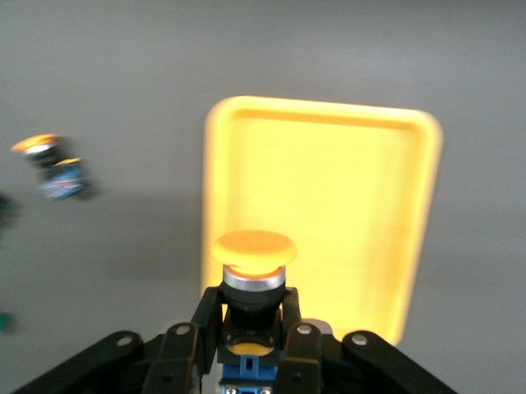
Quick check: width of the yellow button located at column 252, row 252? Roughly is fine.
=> 37 millimeters
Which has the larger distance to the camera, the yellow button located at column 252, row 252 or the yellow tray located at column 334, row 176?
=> the yellow tray
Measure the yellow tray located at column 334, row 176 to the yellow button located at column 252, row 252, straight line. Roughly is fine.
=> 290 millimeters
